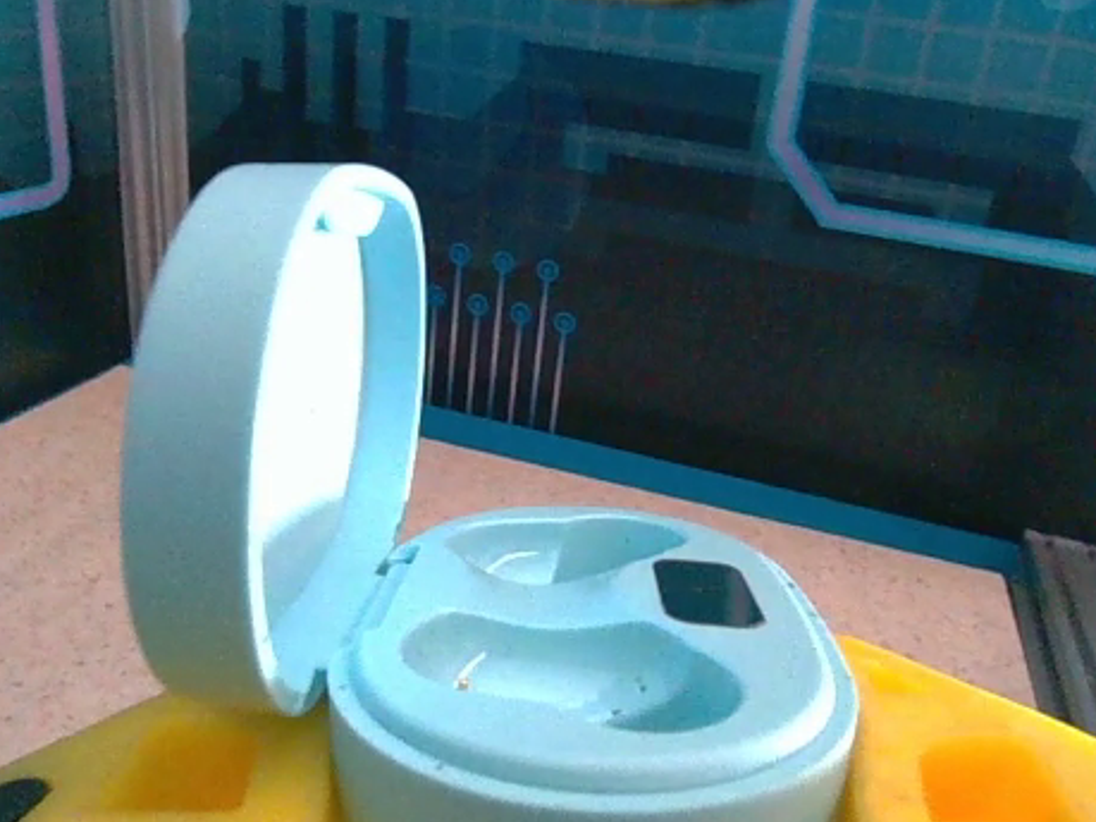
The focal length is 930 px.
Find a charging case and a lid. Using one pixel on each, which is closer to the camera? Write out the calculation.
Charging case: at (607, 758), depth ≈ 5.4 cm
Lid: at (299, 450), depth ≈ 8.8 cm
Depths: 5.4 < 8.8
Answer: charging case
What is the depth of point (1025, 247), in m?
0.613
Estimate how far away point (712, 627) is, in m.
0.072
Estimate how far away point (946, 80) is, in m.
0.594
